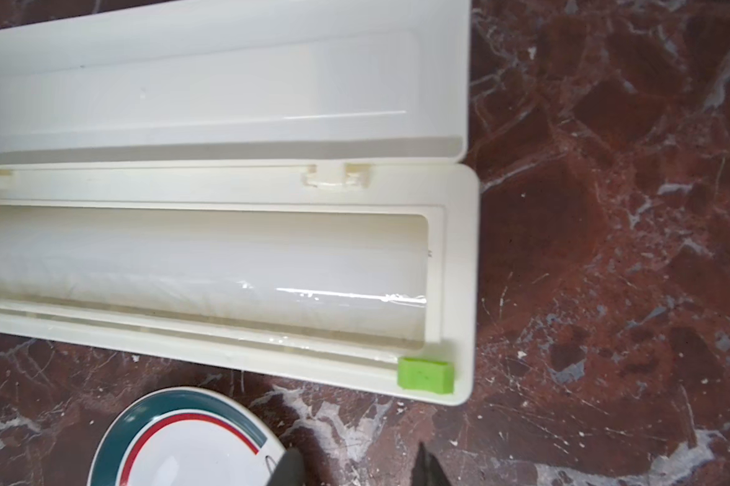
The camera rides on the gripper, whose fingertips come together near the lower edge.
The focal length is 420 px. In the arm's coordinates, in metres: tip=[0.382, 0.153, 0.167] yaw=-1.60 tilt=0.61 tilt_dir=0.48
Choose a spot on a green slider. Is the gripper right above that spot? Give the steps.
Green slider: pixel (420, 374)
Going straight down, the gripper lands at: (416, 380)
Offset right in the image ~ 0.002 m
Offset up in the image ~ 0.002 m
Image right, in the arm's axes = (cos(yaw), sin(yaw)) = (cos(-1.60), sin(-1.60)) = (-0.029, -1.000)
Image up, in the arm's axes = (-sin(yaw), cos(yaw)) = (1.000, -0.029)
Move = offset right * image right + offset up * image up = 0.002 * (-0.029, -1.000) + 0.002 * (1.000, -0.029) = (0.002, -0.002) m
Target = tip + move = (0.382, 0.153) + (0.002, -0.002) = (0.384, 0.151) m
Distance to move = sqrt(0.002**2 + (-0.002)**2) = 0.003 m
Lined up (within 0.02 m)? 0.003 < 0.02, so yes
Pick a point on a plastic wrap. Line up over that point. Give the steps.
Plastic wrap: pixel (329, 273)
Going straight down, the gripper lands at: (416, 380)
Offset right in the image ~ -0.041 m
Offset up in the image ~ 0.038 m
Image right, in the arm's axes = (cos(yaw), sin(yaw)) = (cos(-1.60), sin(-1.60)) = (-0.029, -1.000)
Image up, in the arm's axes = (-sin(yaw), cos(yaw)) = (1.000, -0.029)
Move = offset right * image right + offset up * image up = -0.041 * (-0.029, -1.000) + 0.038 * (1.000, -0.029) = (0.039, 0.040) m
Target = tip + move = (0.382, 0.153) + (0.039, 0.040) = (0.421, 0.193) m
Distance to move = sqrt(0.039**2 + 0.040**2) = 0.056 m
Lined up already (within 0.02 m)? 0.056 >= 0.02, so no
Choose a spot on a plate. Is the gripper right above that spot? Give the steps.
Plate: pixel (188, 456)
Going straight down, the gripper lands at: (416, 380)
Offset right in the image ~ -0.174 m
Offset up in the image ~ -0.085 m
Image right, in the arm's axes = (cos(yaw), sin(yaw)) = (cos(-1.60), sin(-1.60)) = (-0.029, -1.000)
Image up, in the arm's axes = (-sin(yaw), cos(yaw)) = (1.000, -0.029)
Move = offset right * image right + offset up * image up = -0.174 * (-0.029, -1.000) + (-0.085) * (1.000, -0.029) = (-0.080, 0.176) m
Target = tip + move = (0.382, 0.153) + (-0.080, 0.176) = (0.302, 0.329) m
Distance to move = sqrt((-0.080)**2 + 0.176**2) = 0.193 m
Lined up (within 0.02 m)? 0.193 >= 0.02, so no
